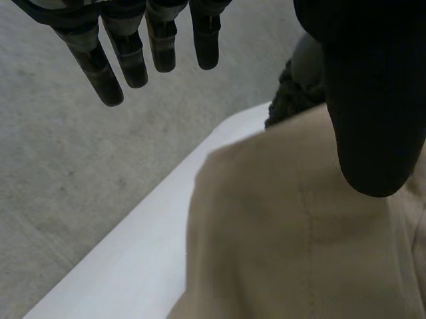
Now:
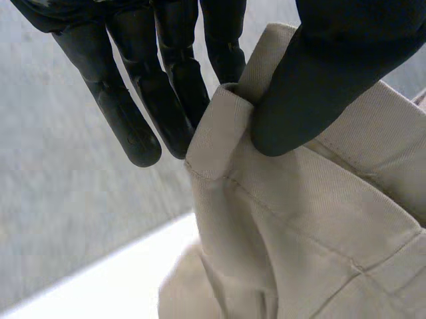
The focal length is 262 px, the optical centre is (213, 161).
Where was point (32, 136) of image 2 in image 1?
out of view
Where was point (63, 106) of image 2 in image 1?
out of view
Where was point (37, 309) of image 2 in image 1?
out of view
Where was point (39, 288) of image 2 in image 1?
out of view
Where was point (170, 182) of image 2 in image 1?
[53, 230]
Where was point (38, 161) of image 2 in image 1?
out of view
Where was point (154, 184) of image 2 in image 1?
[34, 239]
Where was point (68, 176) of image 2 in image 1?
out of view
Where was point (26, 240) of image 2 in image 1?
out of view
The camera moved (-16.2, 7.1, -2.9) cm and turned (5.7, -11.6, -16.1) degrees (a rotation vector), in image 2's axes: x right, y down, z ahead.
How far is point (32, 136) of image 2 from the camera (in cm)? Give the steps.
Match in image 1: out of view, so can't triangulate
Depth ≈ 52.0 cm
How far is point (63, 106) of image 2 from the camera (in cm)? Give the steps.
Match in image 1: out of view, so can't triangulate
Depth ≈ 54.8 cm
